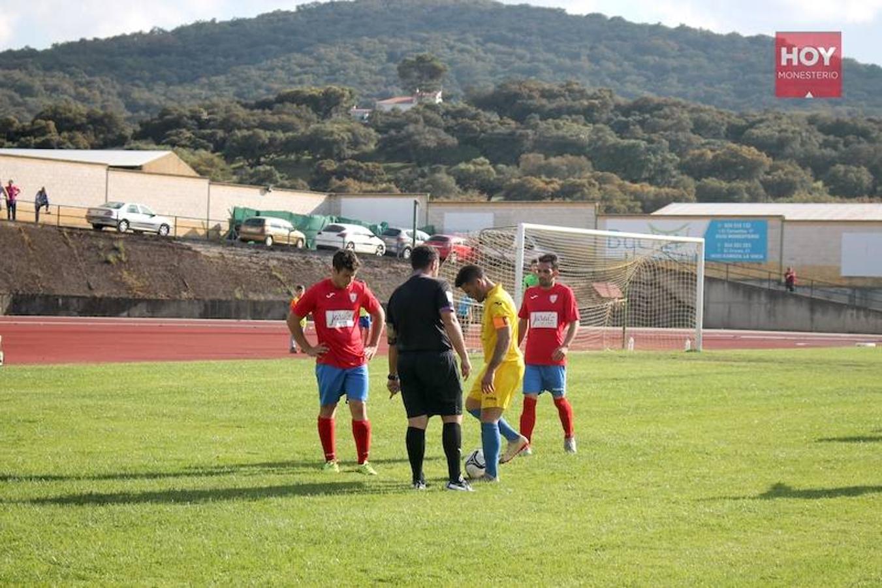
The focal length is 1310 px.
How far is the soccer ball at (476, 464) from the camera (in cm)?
1106.2
